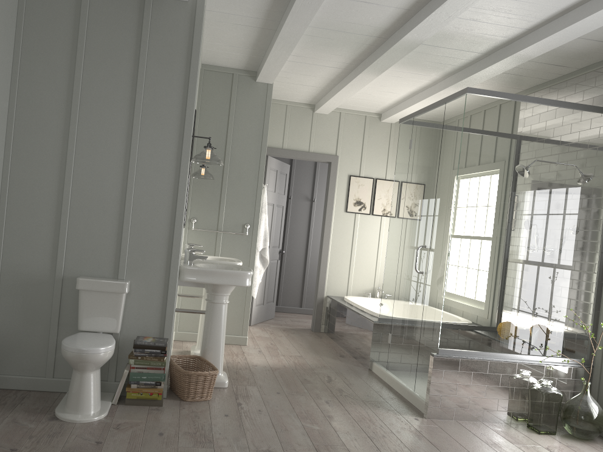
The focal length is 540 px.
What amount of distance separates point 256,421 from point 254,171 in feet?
9.07

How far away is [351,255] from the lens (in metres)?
6.76

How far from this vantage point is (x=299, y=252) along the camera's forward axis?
7959mm

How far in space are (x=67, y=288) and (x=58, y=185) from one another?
684 millimetres

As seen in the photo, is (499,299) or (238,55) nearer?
(499,299)

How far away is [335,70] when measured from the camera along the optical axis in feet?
16.9

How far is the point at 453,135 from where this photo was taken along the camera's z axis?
4.03m

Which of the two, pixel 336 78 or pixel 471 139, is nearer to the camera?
pixel 471 139

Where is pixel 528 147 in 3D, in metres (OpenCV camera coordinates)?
(1.63, -0.56, 4.02)

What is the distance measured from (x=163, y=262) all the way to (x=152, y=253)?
0.10 m

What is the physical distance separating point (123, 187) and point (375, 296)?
4084mm

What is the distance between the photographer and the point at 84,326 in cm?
337

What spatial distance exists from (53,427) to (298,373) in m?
2.21

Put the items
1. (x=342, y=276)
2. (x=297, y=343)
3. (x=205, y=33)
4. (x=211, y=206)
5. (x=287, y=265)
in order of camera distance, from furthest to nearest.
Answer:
(x=287, y=265) > (x=342, y=276) > (x=297, y=343) > (x=211, y=206) > (x=205, y=33)

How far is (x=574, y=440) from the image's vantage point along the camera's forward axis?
3.78 m

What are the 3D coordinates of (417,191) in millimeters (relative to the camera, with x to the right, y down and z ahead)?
(957, -289, 4547)

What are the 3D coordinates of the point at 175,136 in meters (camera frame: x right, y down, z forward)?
(-0.85, -0.60, 3.58)

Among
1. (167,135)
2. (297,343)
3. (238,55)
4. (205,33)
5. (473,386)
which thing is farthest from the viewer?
(297,343)

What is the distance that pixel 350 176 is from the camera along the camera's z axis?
6719mm

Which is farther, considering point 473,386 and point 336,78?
point 336,78

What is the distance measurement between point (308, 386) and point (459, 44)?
2.92m

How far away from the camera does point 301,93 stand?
6167 mm

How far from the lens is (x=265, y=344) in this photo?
18.5 ft
